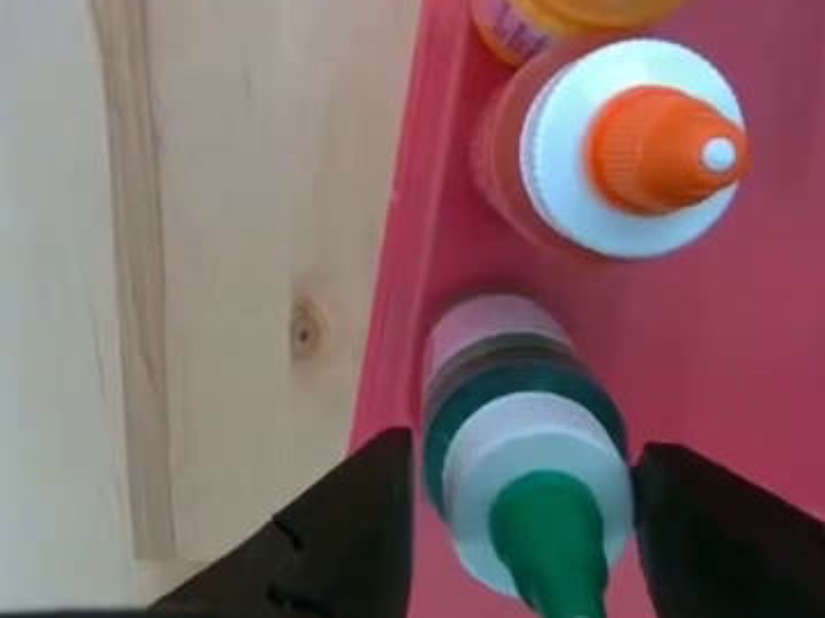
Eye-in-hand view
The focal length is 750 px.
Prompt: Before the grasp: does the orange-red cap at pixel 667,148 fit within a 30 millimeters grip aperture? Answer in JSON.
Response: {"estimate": true}

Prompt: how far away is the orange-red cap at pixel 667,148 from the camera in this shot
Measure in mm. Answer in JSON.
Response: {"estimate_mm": 76}

